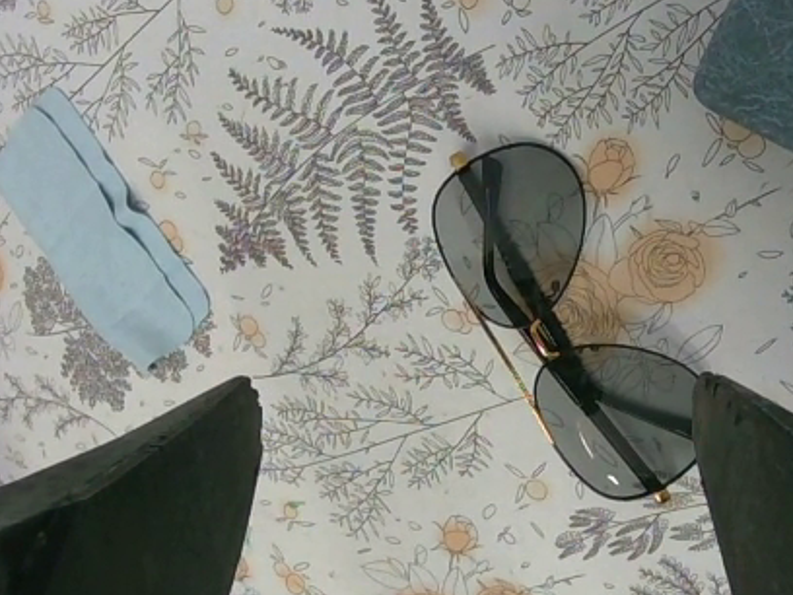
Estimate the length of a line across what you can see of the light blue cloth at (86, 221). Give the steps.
Actual span ~ 13.7 cm
Edges: (18, 125), (176, 347)
Span in the image = sqrt((176 - 18)**2 + (347 - 125)**2) = 272 px
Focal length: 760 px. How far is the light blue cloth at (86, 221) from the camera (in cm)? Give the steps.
Distance = focal length * actual span / span in the image = 760 * 13.7 / 272 = 38.3 cm
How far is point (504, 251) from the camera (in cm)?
28.5
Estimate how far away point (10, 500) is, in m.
0.085
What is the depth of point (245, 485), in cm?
13.7
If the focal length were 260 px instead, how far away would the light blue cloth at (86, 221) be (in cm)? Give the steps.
Distance = focal length * actual span / span in the image = 260 * 13.7 / 272 = 13.1 cm
